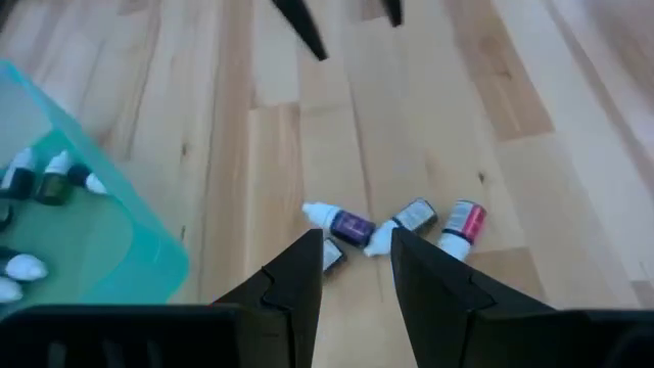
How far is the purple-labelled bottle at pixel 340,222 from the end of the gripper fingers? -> Roughly 3.8 in.
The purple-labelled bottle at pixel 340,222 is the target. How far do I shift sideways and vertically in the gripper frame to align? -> Left: 0.1 in, down: 1.4 in.
